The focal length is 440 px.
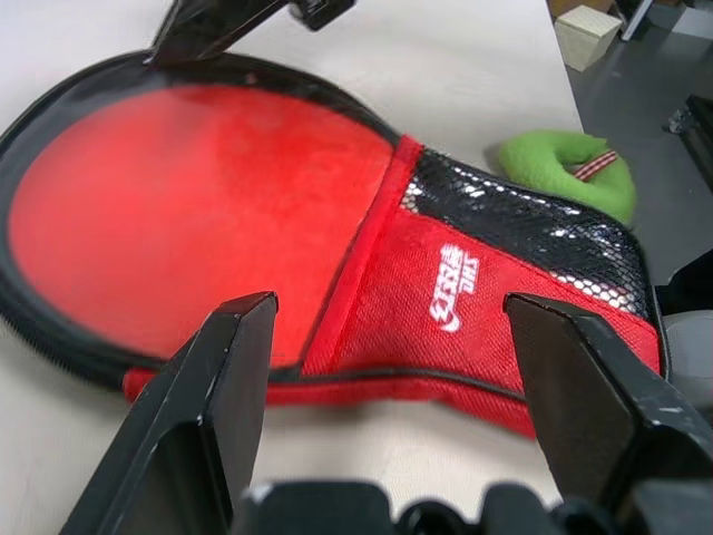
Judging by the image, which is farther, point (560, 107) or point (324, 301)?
point (560, 107)

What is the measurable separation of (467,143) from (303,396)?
0.195m

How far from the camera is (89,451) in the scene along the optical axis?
0.132m

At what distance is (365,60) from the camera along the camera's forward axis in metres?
0.320

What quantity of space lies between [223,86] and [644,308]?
213 millimetres

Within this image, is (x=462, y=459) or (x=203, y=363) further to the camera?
(x=462, y=459)

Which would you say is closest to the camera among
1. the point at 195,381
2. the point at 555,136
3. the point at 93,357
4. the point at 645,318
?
the point at 195,381

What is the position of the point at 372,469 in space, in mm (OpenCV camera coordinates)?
(6, 63, 140)

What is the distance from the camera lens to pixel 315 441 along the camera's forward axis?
142mm

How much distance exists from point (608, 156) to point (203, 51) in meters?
0.222

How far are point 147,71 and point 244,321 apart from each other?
174 millimetres

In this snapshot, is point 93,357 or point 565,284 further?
point 565,284

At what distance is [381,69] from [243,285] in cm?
22.6

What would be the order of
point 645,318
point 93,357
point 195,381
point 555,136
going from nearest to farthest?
point 195,381 → point 93,357 → point 645,318 → point 555,136

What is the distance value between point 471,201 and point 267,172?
0.092m

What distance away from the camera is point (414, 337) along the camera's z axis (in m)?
0.149

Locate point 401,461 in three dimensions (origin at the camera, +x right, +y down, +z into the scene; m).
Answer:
(0.015, 0.062, 0.142)

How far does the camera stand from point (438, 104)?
11.55 inches

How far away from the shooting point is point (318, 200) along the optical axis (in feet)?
0.621

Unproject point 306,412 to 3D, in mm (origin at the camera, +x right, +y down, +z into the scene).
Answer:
(-16, 47, 147)

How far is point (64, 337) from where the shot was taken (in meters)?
0.136

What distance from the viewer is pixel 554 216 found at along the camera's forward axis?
19.8 centimetres

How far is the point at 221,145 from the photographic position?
197mm
